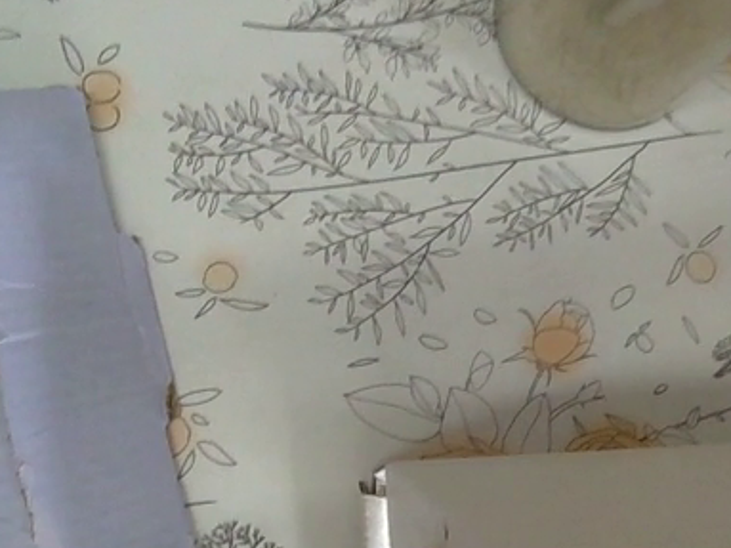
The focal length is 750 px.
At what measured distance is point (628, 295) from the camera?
0.201 m

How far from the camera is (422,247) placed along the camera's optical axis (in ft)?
0.657

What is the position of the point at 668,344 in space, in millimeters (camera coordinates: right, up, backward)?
(84, -20, -199)

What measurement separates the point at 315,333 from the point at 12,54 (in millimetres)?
106

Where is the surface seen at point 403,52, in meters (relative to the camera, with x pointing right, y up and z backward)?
(0.011, 0.061, -0.210)

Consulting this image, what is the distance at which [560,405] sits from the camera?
0.636 feet

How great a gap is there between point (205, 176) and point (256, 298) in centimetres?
3.5

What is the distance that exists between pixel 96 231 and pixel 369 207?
2.69 inches

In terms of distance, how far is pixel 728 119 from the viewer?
212mm

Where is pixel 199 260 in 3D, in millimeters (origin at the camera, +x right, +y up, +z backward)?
(-42, 3, -197)

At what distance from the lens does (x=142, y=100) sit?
0.204 metres

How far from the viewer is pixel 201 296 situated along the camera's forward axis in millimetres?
195

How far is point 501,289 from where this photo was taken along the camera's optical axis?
199 millimetres

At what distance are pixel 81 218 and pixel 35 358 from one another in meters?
0.035

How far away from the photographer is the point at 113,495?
0.177 metres

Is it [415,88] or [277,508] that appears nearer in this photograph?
[277,508]

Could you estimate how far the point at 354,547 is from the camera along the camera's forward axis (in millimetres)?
185

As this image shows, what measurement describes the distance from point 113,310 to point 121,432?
0.099 ft

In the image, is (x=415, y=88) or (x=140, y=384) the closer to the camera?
(x=140, y=384)

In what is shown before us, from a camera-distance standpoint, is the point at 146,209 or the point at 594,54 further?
the point at 146,209

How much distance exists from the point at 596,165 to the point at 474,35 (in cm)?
5.1
